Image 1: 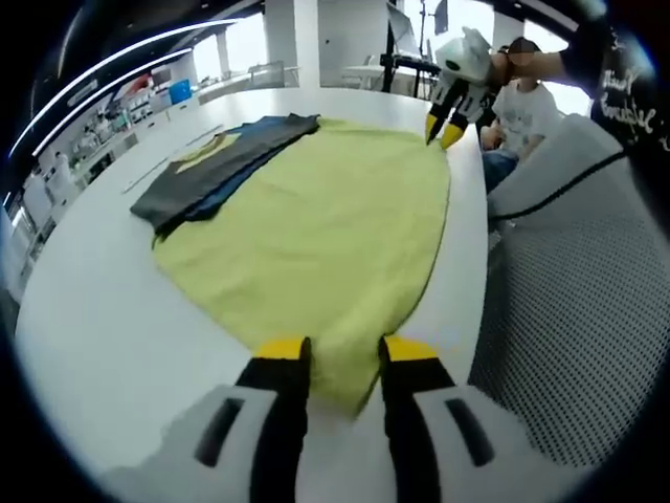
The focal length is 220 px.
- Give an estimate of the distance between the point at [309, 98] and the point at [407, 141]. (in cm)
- Around 40.6cm, point to point.
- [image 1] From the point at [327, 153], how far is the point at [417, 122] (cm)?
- I get 24.9cm.
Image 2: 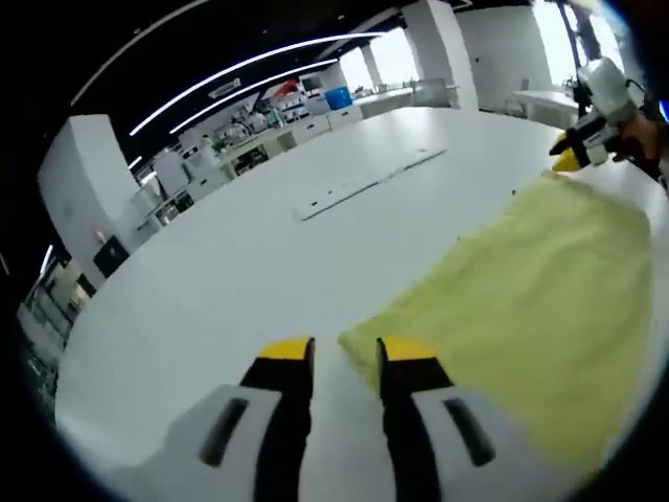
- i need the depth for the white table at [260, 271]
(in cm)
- Approximately 24.8cm.
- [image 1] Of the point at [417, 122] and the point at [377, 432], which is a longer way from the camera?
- The point at [417, 122] is further.
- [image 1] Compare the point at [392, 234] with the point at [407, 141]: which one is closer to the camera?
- The point at [392, 234] is nearer.
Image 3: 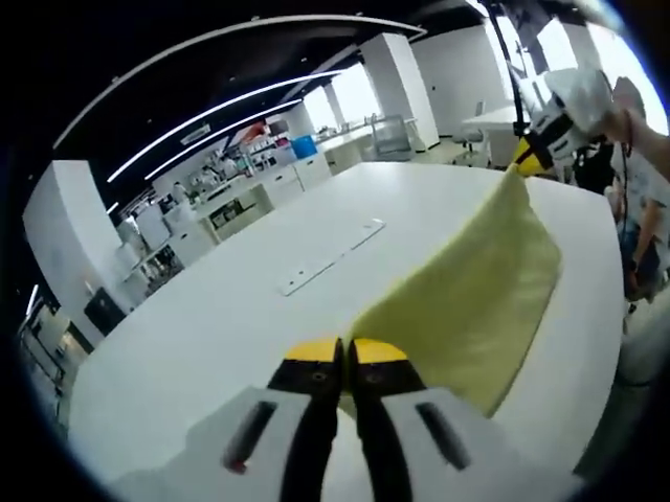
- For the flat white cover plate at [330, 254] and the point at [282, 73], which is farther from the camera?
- Looks like the point at [282, 73].
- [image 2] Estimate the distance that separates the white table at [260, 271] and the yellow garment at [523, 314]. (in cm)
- Roughly 26.3cm.
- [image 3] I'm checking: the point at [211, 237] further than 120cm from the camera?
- Yes.
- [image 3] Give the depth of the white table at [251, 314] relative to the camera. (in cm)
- 42.5cm or so.
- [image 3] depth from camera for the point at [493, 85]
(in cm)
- Roughly 261.9cm.
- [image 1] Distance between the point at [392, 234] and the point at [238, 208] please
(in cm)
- Looks like 15.1cm.
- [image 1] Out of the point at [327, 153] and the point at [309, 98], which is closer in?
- Pretty sure it's the point at [327, 153].
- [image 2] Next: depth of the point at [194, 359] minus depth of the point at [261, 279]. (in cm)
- Looks like -6.9cm.
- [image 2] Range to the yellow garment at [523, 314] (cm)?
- I'd say 11.0cm.
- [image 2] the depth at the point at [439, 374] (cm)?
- 7.7cm.
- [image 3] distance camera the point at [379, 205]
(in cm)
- I'd estimate 65.8cm.
